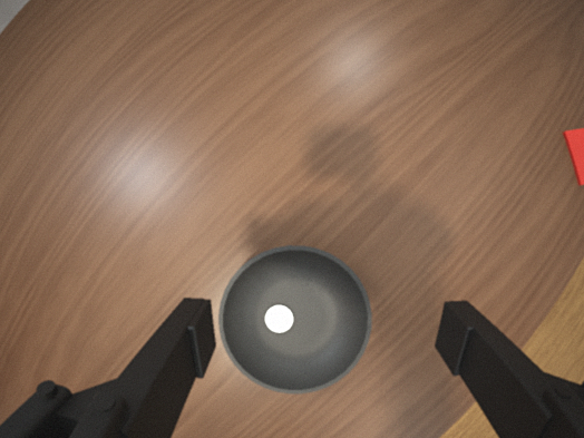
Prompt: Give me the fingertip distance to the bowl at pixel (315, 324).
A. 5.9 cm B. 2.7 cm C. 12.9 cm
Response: C

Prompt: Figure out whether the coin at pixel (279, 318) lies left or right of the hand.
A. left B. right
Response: A

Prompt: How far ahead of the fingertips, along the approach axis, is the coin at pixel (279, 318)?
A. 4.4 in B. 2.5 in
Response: A

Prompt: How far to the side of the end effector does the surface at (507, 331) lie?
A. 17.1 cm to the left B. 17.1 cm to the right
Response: B

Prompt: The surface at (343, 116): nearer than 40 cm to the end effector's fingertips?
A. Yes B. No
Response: A

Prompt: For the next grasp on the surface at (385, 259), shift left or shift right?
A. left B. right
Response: B

